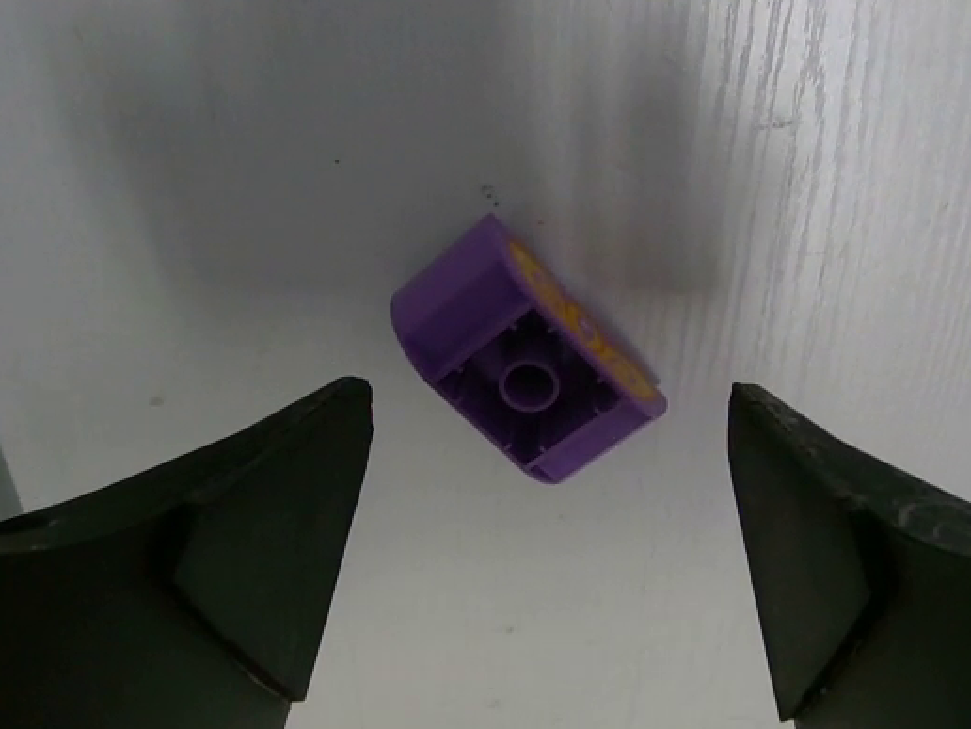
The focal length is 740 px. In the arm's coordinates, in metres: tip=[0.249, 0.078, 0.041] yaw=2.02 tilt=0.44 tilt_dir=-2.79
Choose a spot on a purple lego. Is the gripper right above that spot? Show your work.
Purple lego: pixel (525, 373)
Spot straight below the gripper: (544, 356)
Offset right in the image ~ -0.004 m
Offset up in the image ~ -0.007 m
Image right, in the arm's axes = (cos(yaw), sin(yaw)) = (cos(2.02), sin(2.02)) = (-0.434, 0.901)
Image up, in the arm's axes = (-sin(yaw), cos(yaw)) = (-0.901, -0.434)
Move = offset right * image right + offset up * image up = -0.004 * (-0.434, 0.901) + (-0.007) * (-0.901, -0.434) = (0.008, -0.001) m
New position = tip + move = (0.249, 0.078) + (0.008, -0.001) = (0.257, 0.077) m
Distance to move = sqrt(0.008**2 + (-0.001)**2) = 0.008 m
Lined up (within 0.02 m)? 0.008 < 0.02, so yes
